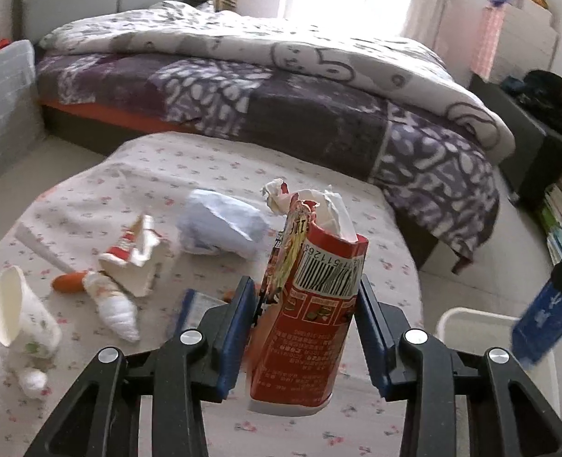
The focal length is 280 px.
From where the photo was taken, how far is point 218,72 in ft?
1.88

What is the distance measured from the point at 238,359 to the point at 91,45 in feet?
4.36

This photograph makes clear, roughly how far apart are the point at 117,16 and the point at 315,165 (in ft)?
5.47

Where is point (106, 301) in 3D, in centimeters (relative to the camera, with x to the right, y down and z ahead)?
(-17.6, 7.4, 24.1)

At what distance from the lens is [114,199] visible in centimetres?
37.7

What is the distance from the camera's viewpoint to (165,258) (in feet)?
1.05

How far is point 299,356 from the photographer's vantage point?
0.307 feet

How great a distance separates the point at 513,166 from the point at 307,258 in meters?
1.41

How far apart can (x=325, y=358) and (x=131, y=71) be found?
819 mm

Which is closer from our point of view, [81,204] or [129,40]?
[81,204]

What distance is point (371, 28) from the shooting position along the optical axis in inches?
74.81

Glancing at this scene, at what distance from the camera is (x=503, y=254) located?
747 millimetres

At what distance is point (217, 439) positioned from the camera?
7.61 inches

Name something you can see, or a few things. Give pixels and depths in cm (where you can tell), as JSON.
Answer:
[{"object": "red carton", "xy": [305, 319], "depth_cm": 9.3}, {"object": "torn wrapper", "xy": [135, 254], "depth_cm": 27.0}, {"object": "paper cup", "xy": [17, 319]}, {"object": "crumpled blue wad", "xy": [222, 228], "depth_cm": 28.1}]

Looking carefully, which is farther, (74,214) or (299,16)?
(299,16)

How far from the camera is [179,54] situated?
682 mm

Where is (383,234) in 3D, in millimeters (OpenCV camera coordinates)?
(143, 9, 381)

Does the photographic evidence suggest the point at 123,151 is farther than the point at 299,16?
No
